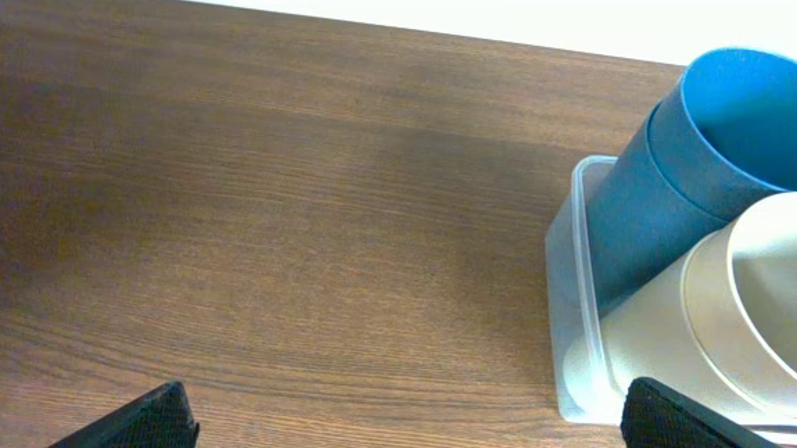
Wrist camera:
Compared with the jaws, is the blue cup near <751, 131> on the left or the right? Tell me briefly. Pretty sure it's right.
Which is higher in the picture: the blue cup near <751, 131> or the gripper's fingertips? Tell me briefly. In the picture, the blue cup near <751, 131> appears higher than the gripper's fingertips.
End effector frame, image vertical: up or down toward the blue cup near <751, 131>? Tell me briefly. Up, in its own frame.
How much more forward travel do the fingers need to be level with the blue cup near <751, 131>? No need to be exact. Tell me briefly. Approx. 8in.
